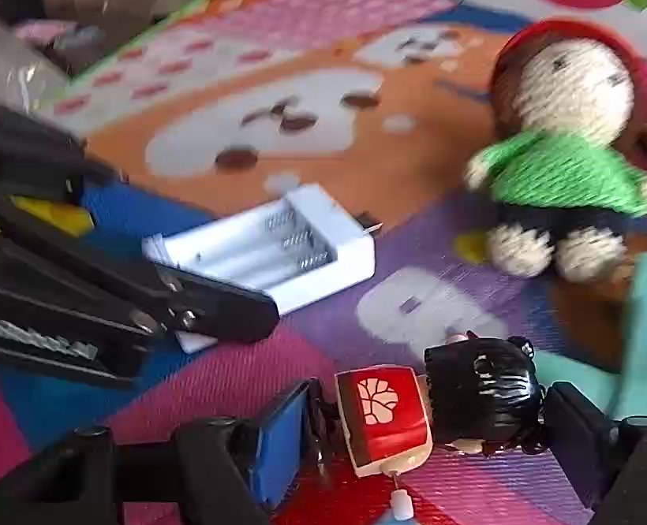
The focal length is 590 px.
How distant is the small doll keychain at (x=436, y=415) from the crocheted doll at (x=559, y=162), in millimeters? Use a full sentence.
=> The 3D distance between the crocheted doll at (x=559, y=162) and the small doll keychain at (x=436, y=415) comes to 119 millimeters.
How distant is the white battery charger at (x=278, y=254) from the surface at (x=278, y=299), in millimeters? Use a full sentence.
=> The 3D distance between the surface at (x=278, y=299) and the white battery charger at (x=278, y=254) comes to 23 millimeters.
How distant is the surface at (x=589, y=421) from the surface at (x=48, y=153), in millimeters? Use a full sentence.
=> The 3D distance between the surface at (x=48, y=153) and the surface at (x=589, y=421) comes to 184 millimeters.
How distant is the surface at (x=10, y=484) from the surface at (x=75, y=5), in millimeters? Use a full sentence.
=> The 3D distance between the surface at (x=75, y=5) and the surface at (x=10, y=484) comes to 1905 millimeters.
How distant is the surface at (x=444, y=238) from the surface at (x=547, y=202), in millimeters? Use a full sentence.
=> The 3D distance between the surface at (x=547, y=202) and the surface at (x=444, y=238) comes to 48 millimeters.
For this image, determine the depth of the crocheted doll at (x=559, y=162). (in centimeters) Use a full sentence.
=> The distance from the camera to the crocheted doll at (x=559, y=162) is 21.2 centimeters.
